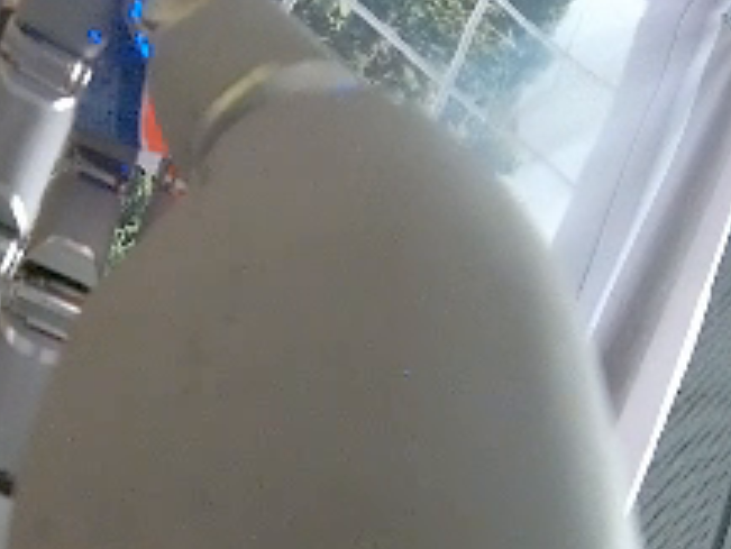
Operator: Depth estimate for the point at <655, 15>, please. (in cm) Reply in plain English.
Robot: Its depth is about 105.3 centimeters.
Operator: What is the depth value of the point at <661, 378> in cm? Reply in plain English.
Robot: 97.1 centimeters, roughly.
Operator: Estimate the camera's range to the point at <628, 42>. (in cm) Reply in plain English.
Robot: That's 102.7 centimeters.
